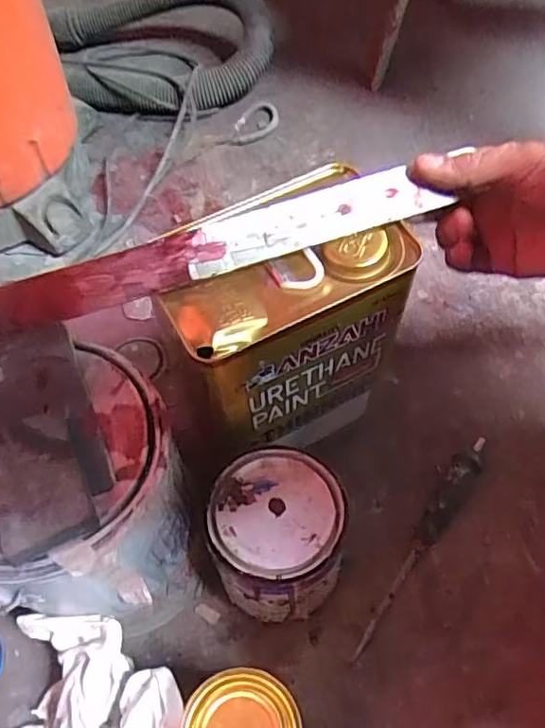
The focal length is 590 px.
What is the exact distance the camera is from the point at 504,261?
1.315ft

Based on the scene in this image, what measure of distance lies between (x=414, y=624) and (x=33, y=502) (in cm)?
32.6

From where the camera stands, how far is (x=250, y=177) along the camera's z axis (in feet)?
2.576

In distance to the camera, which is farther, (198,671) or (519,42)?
(519,42)

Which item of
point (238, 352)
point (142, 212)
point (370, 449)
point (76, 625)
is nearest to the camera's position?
point (238, 352)

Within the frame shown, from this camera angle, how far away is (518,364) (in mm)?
610

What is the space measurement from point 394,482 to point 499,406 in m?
0.137

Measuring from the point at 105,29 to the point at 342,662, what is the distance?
2.757ft

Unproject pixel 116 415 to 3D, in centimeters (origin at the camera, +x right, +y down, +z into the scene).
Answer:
(-9.9, 3.3, 37.5)

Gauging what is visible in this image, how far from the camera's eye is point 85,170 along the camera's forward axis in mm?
769

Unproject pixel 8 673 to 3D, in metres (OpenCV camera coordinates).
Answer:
(-0.216, 0.254, 0.470)

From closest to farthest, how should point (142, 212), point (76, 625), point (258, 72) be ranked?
point (76, 625) < point (142, 212) < point (258, 72)

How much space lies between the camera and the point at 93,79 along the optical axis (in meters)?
0.808

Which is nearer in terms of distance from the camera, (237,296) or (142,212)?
(237,296)

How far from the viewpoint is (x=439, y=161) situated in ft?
1.223

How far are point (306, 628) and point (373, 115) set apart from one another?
0.639m

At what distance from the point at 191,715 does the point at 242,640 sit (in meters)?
0.146

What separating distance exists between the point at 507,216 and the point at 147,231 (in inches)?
18.80

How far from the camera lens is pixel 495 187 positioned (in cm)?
37.0

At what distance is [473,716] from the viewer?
441 mm

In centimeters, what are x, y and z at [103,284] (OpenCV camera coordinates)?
(-10.1, -4.7, 35.9)

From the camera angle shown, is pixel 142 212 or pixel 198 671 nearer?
pixel 198 671

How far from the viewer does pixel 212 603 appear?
0.498 metres
